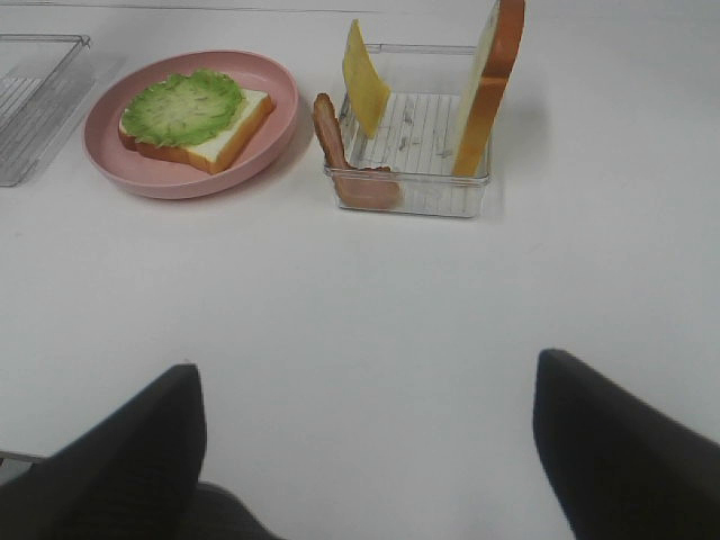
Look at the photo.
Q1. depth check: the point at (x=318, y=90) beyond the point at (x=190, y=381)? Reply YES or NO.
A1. YES

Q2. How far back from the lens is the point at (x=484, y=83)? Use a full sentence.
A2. The z-distance from the camera to the point at (x=484, y=83) is 417 millimeters.

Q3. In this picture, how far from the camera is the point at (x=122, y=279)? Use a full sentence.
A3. The camera sees the point at (x=122, y=279) at a depth of 449 millimeters.

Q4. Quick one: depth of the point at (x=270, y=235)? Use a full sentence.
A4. Seen from the camera, the point at (x=270, y=235) lies at a depth of 469 millimeters.

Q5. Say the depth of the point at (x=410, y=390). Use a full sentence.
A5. The camera is separated from the point at (x=410, y=390) by 371 millimeters.

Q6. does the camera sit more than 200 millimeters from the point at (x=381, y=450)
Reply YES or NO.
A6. YES

